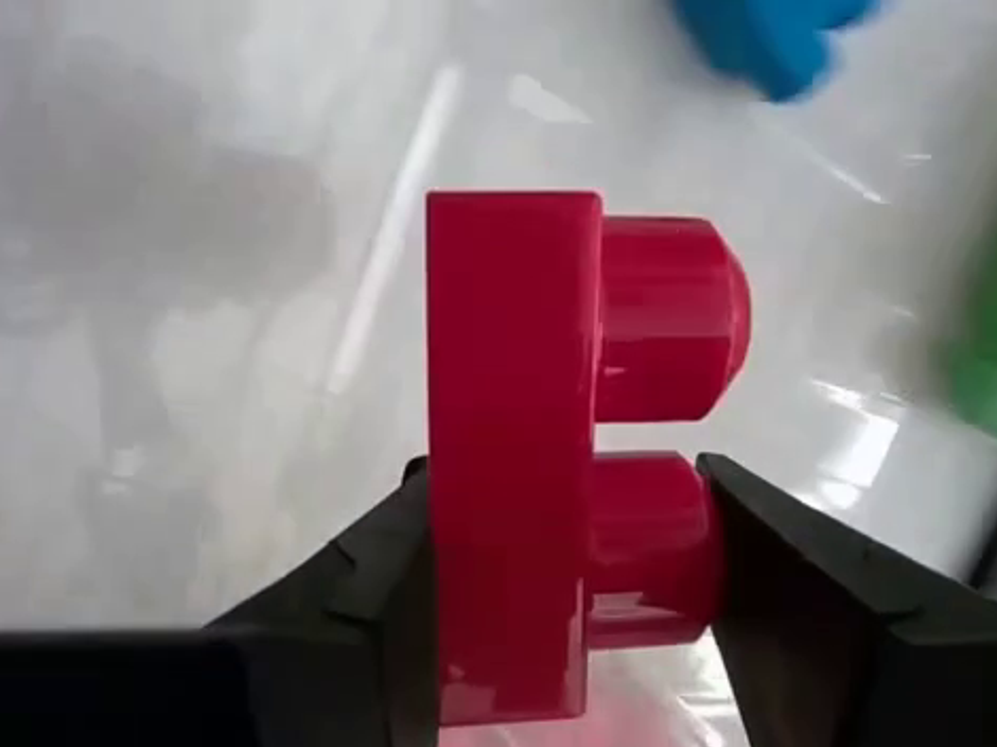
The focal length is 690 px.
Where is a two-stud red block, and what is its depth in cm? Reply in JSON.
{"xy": [588, 306], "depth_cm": 7.7}
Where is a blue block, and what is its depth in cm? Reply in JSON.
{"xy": [758, 35], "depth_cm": 20.7}
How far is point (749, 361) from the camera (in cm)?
28.5
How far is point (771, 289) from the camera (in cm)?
27.8
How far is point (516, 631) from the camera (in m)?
0.08
